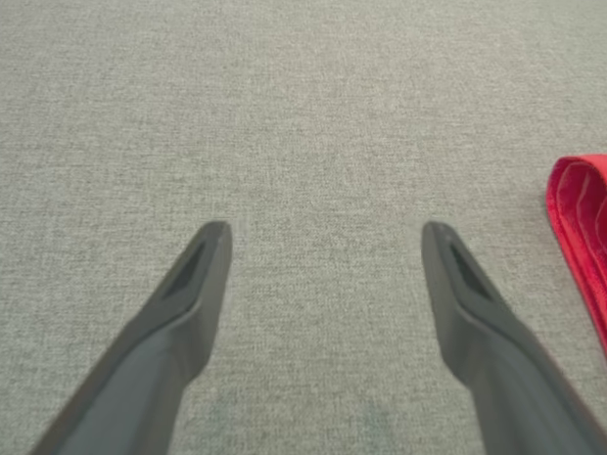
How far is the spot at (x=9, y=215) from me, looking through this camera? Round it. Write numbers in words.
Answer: seven inches
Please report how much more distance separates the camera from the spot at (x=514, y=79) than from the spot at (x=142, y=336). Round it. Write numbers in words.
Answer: seven inches
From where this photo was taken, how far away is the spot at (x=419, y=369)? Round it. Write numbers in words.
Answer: six inches
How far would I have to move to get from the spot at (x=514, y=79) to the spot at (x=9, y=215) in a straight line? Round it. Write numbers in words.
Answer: ten inches
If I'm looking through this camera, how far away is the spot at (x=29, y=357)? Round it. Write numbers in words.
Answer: six inches
